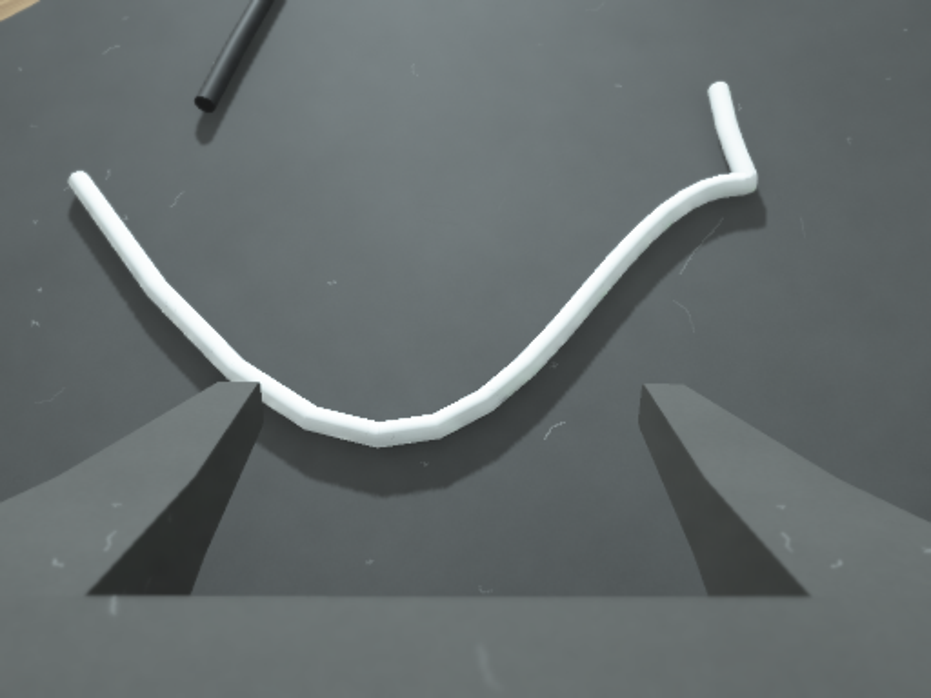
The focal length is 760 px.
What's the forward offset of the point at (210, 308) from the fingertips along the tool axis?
57 mm.

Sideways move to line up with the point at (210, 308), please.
Left by 63 mm.

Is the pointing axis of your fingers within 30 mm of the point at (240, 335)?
Nope.

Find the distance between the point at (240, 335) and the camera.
193 mm.

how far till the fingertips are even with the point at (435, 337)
45 mm.

